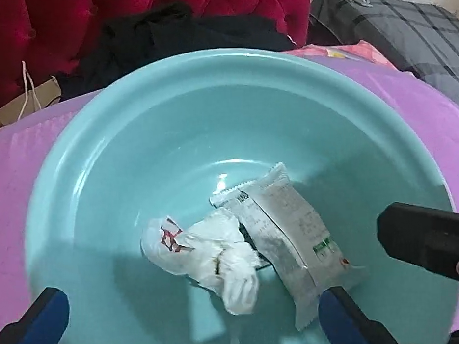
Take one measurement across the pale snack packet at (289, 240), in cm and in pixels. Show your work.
Real size: about 5.1 cm
Opposite edges: (265, 257), (322, 219)
Size in the image = sqrt((322 - 265)^2 + (257 - 219)^2) = 69 px
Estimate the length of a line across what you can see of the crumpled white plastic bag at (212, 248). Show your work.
Real size: about 5.2 cm
Opposite edges: (192, 279), (234, 215)
Size in the image = sqrt((234 - 192)^2 + (279 - 215)^2) = 77 px
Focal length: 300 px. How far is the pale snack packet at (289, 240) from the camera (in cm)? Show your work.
Depth = focal length * real size / size in the image = 300 * 5.1 / 69 = 22.2 cm
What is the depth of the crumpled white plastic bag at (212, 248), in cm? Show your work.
Depth = focal length * real size / size in the image = 300 * 5.2 / 77 = 20.3 cm
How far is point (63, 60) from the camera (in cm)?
74.9
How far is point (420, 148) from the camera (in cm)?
17.2
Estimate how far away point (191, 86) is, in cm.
22.5
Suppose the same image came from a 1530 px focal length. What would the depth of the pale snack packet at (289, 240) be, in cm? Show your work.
Depth = focal length * real size / size in the image = 1530 * 5.1 / 69 = 113.1 cm
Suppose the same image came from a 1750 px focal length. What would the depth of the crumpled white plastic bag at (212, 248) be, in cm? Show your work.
Depth = focal length * real size / size in the image = 1750 * 5.2 / 77 = 118.2 cm
